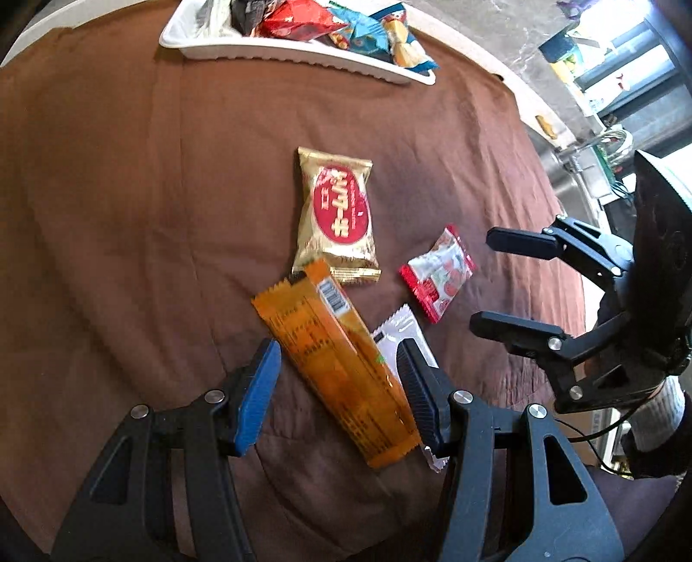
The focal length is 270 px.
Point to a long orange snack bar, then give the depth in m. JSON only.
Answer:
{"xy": [337, 368], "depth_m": 0.124}

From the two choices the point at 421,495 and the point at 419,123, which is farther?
the point at 419,123

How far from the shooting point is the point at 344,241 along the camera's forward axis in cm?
14.8

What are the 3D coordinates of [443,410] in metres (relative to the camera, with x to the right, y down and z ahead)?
(0.031, 0.039, 0.067)

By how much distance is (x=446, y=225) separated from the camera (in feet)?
0.646

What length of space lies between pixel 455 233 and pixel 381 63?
0.178 metres

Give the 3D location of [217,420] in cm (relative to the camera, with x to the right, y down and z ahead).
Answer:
(-3.5, 4.1, 6.4)

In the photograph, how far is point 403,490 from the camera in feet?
0.436

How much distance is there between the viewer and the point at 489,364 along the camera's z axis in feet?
0.615

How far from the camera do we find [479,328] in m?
0.123

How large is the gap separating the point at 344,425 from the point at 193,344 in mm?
87

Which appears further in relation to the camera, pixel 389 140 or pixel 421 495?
pixel 389 140

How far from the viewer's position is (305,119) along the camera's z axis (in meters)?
0.165

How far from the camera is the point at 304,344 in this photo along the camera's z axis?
0.125 m

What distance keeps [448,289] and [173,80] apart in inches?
9.97

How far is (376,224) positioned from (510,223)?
195 millimetres

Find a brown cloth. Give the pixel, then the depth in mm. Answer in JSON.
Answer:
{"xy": [130, 216], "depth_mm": 109}

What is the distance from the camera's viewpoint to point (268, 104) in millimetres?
156

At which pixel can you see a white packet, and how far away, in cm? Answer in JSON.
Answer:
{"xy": [390, 347], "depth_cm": 13.8}

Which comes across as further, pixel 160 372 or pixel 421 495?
pixel 421 495
